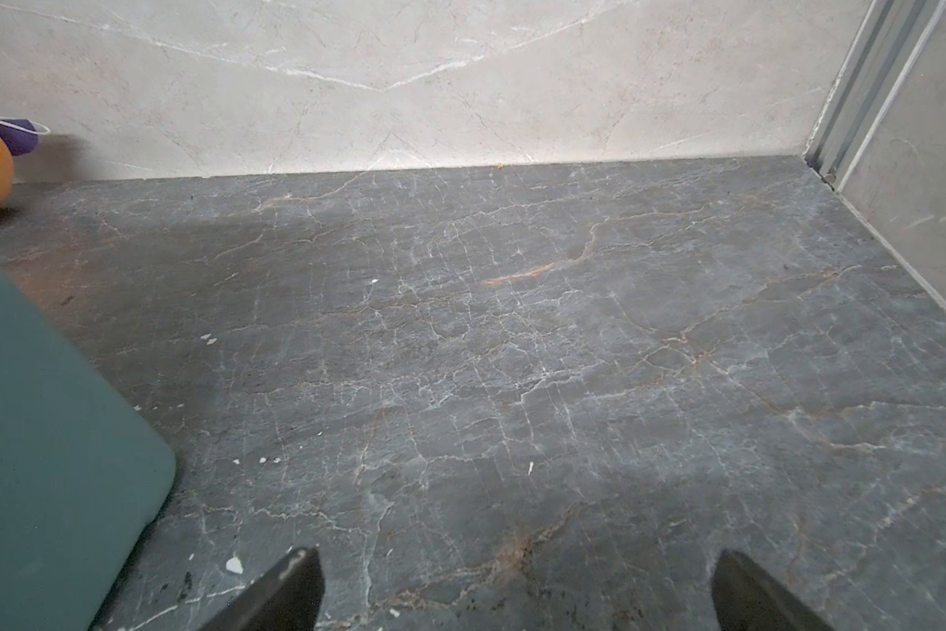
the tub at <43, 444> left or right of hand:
left
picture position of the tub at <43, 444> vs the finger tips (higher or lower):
higher
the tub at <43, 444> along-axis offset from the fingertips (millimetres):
48
